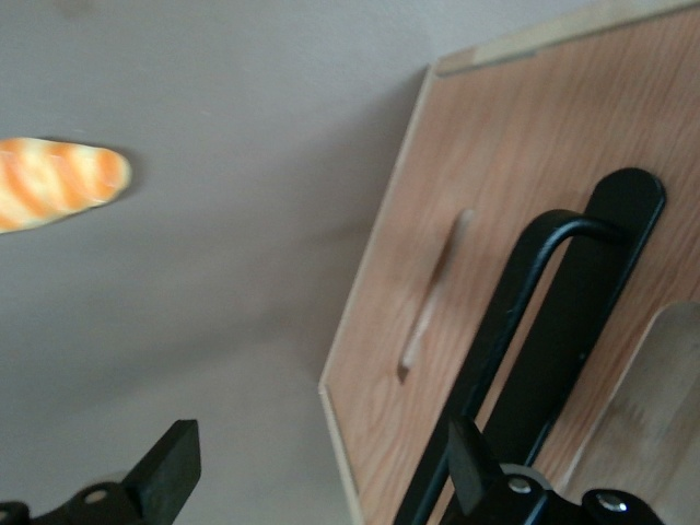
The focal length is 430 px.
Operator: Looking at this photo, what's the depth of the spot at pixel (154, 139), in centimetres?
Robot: 36.0 cm
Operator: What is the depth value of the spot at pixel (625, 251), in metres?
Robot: 0.164 m
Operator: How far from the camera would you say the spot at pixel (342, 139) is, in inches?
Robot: 15.4 in
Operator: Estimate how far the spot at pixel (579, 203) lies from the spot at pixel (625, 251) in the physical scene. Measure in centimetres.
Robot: 3.3 cm
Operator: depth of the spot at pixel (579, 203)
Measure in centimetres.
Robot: 18.8 cm
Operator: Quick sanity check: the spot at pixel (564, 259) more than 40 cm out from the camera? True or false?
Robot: false
